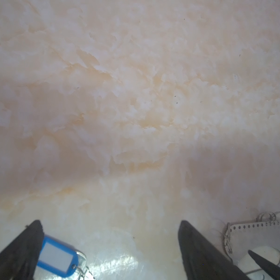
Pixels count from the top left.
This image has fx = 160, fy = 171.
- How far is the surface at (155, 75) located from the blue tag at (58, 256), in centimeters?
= 23
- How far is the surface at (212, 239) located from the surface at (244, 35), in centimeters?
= 35
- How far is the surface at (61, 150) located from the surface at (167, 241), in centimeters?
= 17
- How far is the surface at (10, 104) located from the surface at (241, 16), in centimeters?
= 44
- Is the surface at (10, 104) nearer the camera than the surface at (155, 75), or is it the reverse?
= surface at (10, 104)
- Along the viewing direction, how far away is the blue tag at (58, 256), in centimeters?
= 14
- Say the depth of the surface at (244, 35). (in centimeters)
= 35
